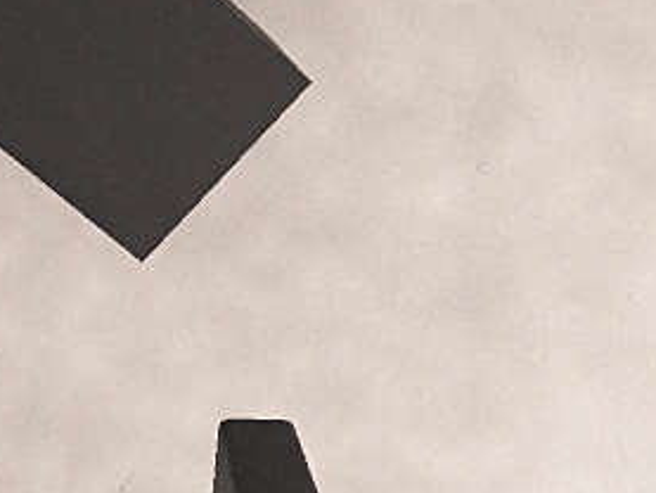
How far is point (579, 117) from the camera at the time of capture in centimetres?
20.3

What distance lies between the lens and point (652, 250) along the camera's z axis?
0.21m

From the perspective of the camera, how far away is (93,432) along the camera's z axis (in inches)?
8.14

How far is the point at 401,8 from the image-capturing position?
18.9 cm

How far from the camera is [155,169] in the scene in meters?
0.14

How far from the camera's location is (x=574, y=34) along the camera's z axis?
0.646 ft

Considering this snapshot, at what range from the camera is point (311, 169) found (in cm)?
19.6

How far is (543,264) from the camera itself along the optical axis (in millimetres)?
212

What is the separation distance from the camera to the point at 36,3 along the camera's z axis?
130 mm
